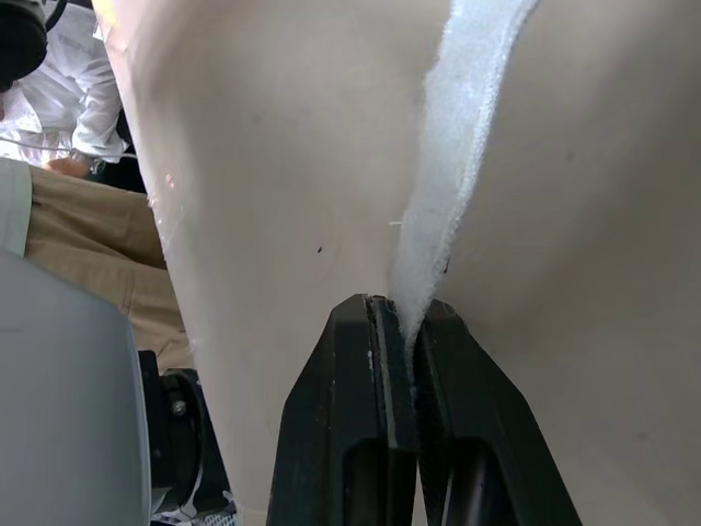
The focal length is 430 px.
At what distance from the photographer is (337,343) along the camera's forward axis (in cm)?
6.9

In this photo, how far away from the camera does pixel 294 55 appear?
0.528 ft

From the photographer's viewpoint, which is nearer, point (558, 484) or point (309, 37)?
point (558, 484)

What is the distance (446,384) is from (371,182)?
0.218ft

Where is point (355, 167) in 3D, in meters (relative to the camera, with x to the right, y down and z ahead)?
(0.001, -0.028, 0.122)

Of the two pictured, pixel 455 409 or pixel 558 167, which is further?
pixel 558 167

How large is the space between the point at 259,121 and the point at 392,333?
0.411 feet

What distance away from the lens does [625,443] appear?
0.075 meters

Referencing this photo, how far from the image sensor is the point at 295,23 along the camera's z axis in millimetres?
166

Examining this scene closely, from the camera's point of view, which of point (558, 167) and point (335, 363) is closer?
point (335, 363)

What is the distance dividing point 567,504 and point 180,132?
22.4 centimetres

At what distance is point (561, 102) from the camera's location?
0.092m

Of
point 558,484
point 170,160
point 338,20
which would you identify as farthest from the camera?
point 170,160

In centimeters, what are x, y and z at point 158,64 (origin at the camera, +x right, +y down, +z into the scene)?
(-12.1, -12.4, 26.2)

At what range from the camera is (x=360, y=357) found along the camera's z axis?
66 millimetres

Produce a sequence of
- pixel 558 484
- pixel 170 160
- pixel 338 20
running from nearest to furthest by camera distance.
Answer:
pixel 558 484, pixel 338 20, pixel 170 160

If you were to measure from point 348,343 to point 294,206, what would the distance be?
77mm

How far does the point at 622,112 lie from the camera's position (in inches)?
3.37

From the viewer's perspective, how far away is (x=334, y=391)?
0.199 feet

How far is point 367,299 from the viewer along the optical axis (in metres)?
0.079

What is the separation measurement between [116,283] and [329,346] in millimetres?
707

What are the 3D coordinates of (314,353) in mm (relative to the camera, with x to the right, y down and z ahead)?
(-6, 15, 72)

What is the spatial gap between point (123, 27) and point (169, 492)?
0.310 meters
